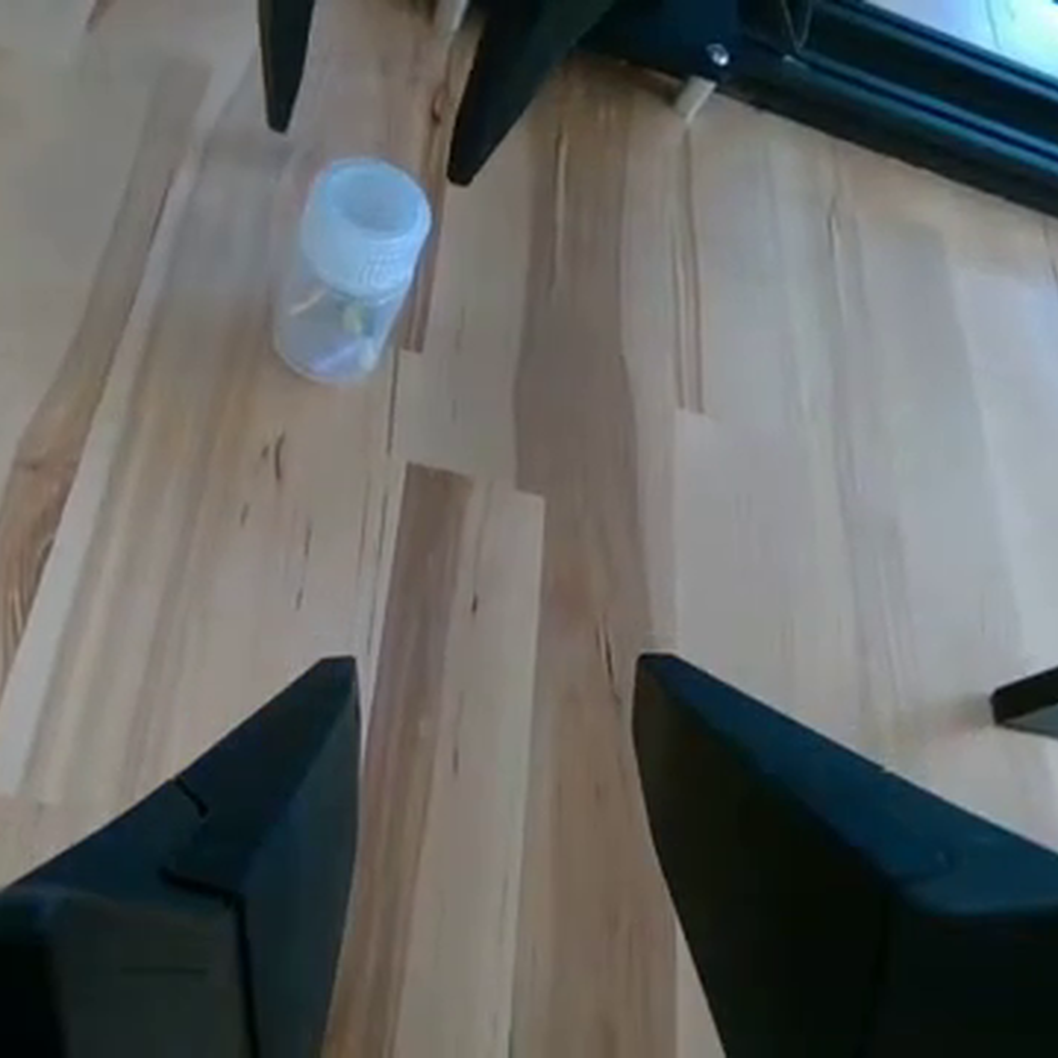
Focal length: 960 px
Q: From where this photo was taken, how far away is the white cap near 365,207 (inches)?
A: Maybe 9.6in.
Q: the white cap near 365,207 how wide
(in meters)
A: It's about 0.031m across.
